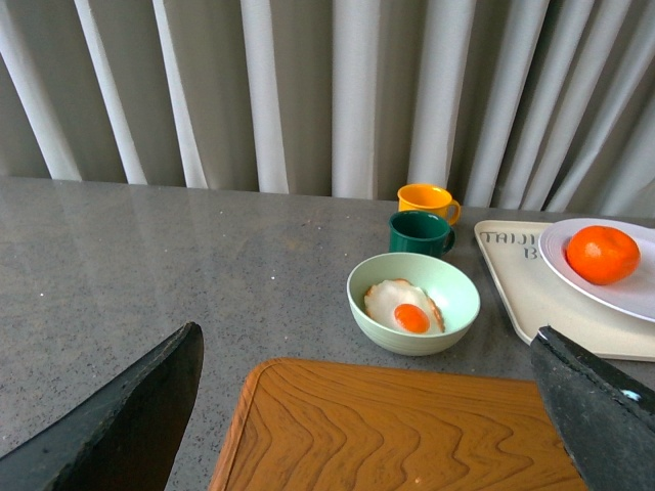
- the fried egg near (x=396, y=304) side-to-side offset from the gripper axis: 0.06 m right
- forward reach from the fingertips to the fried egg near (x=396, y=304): 0.26 m
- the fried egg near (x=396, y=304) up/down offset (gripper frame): 0.19 m down
